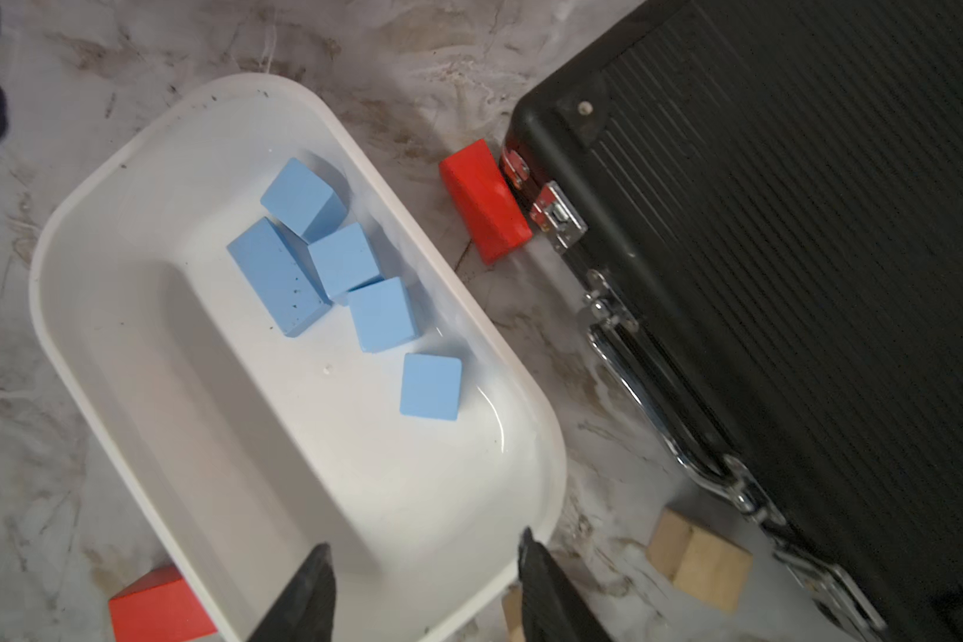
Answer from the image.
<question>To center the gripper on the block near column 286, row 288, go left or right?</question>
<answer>left</answer>
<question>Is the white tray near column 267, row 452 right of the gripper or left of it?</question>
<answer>left</answer>
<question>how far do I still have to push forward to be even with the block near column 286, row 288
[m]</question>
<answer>0.149</answer>
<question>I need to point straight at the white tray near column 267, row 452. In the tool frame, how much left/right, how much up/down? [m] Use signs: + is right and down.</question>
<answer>(-0.095, 0.070)</answer>
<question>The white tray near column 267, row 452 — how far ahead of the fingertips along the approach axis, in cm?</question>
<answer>11.4</answer>
